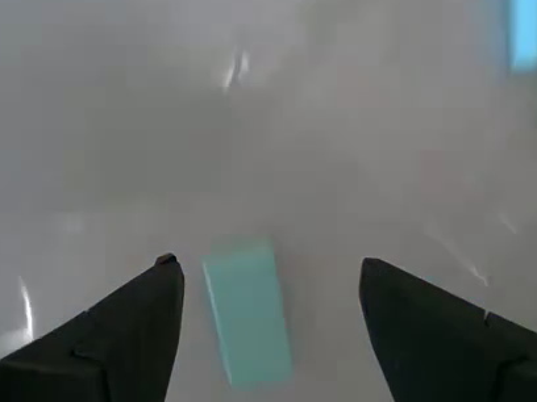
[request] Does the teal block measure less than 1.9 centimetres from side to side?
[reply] nope
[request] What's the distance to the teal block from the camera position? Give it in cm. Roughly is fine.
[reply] 19 centimetres
